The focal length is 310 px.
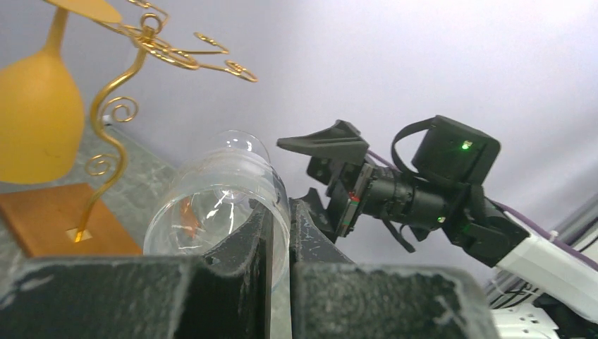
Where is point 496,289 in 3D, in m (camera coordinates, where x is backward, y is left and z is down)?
(-0.670, -0.442, 0.263)

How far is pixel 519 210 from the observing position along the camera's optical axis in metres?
0.624

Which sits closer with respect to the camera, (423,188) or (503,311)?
(423,188)

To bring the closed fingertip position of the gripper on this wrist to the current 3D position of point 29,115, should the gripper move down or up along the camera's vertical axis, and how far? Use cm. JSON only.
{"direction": "up", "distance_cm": 6.4}

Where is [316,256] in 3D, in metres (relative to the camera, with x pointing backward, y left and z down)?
(-0.082, -0.005, 0.023)

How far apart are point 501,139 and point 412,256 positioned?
1.034 ft

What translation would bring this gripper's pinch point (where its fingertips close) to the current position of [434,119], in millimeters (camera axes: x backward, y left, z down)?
(-165, -147, -72)

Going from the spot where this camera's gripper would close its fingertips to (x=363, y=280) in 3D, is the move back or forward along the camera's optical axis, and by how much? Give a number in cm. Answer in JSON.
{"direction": "back", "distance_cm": 11.6}

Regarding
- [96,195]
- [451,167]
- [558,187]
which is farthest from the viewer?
[558,187]

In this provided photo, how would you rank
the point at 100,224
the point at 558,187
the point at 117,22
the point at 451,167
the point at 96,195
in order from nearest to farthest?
the point at 117,22, the point at 451,167, the point at 96,195, the point at 100,224, the point at 558,187

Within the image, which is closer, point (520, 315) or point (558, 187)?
point (520, 315)

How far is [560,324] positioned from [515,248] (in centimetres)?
18.6

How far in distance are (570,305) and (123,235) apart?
2.052ft

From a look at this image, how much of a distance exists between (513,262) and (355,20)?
1.598 feet

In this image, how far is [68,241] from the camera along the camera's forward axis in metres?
0.419

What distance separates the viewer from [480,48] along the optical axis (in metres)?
0.556

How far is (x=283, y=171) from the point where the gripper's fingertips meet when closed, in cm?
56.7

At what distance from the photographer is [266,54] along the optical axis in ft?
2.128

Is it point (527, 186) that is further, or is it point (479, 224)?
point (527, 186)

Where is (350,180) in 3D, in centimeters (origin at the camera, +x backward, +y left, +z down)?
(-31.4, -5.3, 0.9)

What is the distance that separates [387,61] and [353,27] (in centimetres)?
9.4

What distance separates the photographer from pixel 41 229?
0.414 m

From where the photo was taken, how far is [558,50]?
530 millimetres

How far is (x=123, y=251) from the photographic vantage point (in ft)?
1.478

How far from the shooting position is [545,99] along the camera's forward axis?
0.555 meters

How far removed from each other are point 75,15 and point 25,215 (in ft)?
1.238

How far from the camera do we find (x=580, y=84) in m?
0.536
